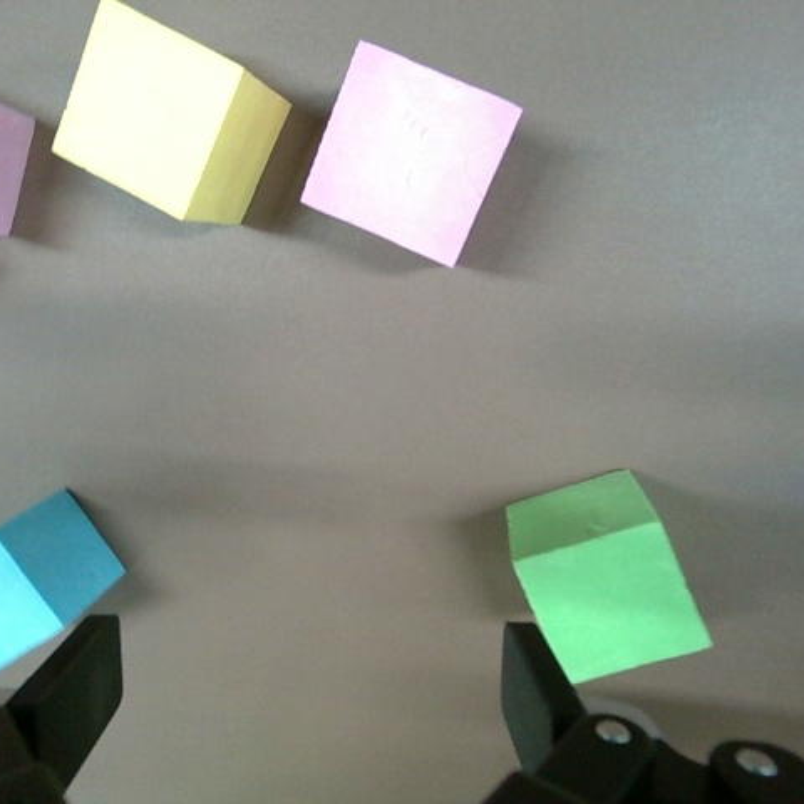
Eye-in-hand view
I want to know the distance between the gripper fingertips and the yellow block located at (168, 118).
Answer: 19.6 centimeters
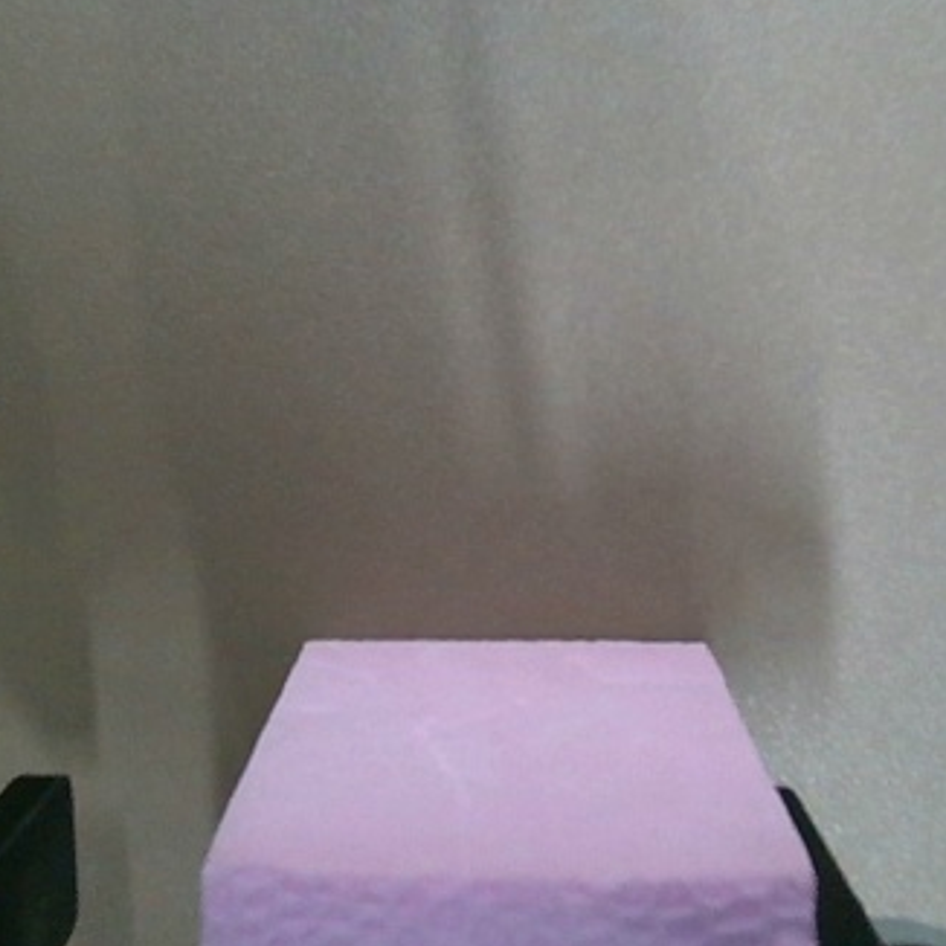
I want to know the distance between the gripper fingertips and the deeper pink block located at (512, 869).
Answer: 6.3 centimeters
